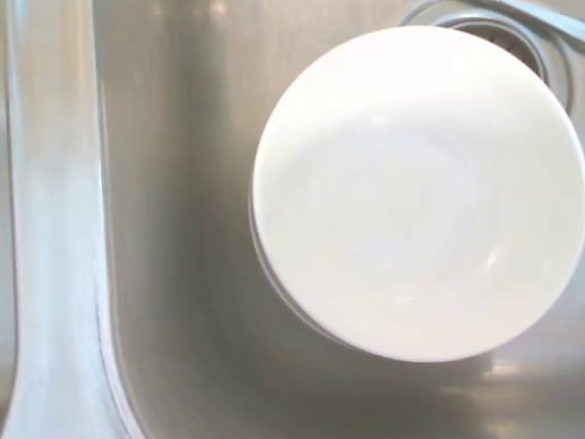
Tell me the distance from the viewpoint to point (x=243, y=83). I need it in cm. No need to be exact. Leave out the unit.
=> 42
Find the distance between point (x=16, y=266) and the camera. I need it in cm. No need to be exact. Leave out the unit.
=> 20
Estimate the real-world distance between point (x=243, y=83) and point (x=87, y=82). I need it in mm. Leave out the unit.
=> 214
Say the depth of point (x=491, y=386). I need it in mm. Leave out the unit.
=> 409
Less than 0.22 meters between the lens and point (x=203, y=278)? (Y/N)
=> N
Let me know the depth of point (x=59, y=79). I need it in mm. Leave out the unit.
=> 214
